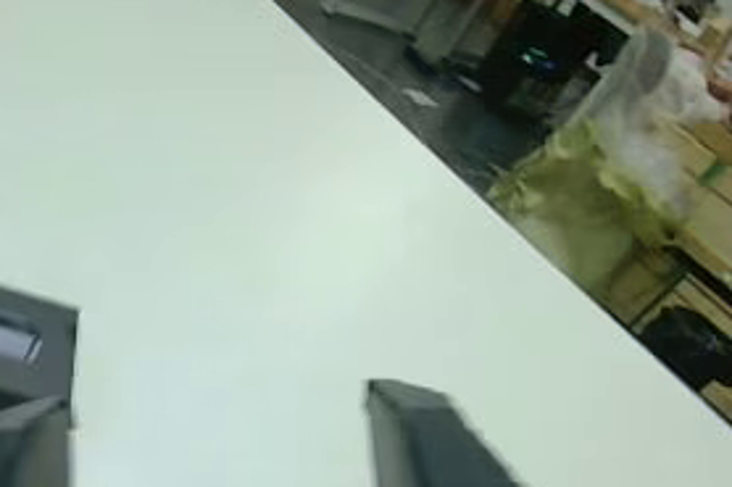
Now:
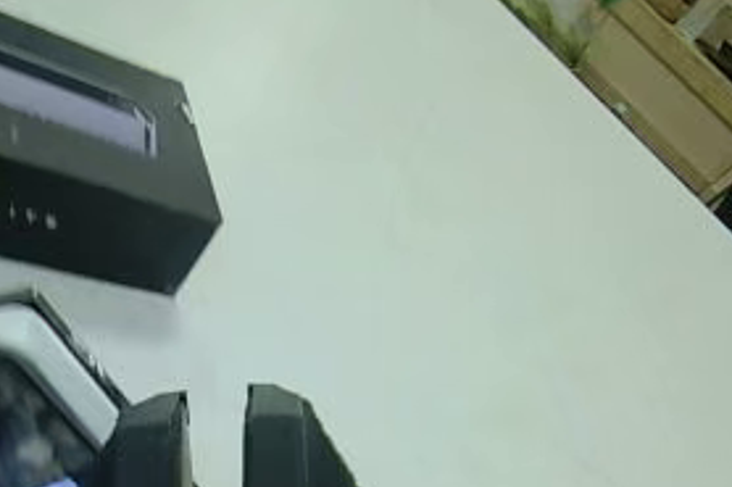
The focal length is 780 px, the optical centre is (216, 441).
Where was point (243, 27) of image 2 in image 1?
[196, 252]
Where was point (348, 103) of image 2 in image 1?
[279, 307]
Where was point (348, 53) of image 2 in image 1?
[296, 266]
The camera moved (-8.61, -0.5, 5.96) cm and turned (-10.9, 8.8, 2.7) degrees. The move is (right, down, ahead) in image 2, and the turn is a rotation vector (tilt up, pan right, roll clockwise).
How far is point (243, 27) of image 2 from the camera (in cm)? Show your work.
Match in image 1: (196, 252)
Lens distortion: small
With the camera's turn undone = (196, 252) rotated by (10.9, -8.8, -2.7) degrees = (55, 84)
Shift in x = 55 - 243 = -188 px
Pixels from centre = 55 - 216 = -161 px
Depth = (focal length * move right - pixels from centre * move ahead) / shift = (780 * (-8.61) - (-161) * 5.96) / (-188) = (-6715.8 - (-959.56)) / (-188) = -5756.24 / (-188) = 30.6 cm
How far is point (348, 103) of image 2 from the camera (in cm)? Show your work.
Match in image 1: (279, 307)
Lens distortion: small
With the camera's turn undone = (279, 307) rotated by (10.9, -8.8, -2.7) degrees = (148, 147)
Shift in x = 148 - 348 = -200 px
Pixels from centre = 148 - 216 = -68 px
Depth = (focal length * move right - pixels from centre * move ahead) / shift = (780 * (-8.61) - (-68) * 5.96) / (-200) = (-6715.8 - (-405.28)) / (-200) = -6310.52 / (-200) = 31.6 cm
